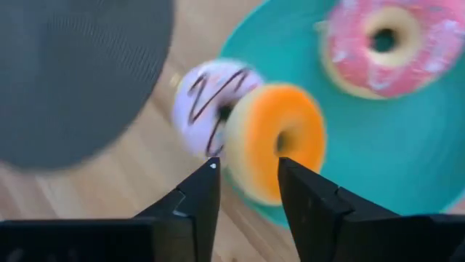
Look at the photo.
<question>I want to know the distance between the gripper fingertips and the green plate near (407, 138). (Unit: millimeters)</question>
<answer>138 mm</answer>
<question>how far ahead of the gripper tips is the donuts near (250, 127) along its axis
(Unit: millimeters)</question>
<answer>27 mm</answer>
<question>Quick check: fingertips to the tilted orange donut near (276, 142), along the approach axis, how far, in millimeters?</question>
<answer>36 mm</answer>
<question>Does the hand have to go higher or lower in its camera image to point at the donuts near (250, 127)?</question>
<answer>up</answer>
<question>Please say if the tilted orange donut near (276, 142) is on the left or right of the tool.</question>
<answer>right</answer>
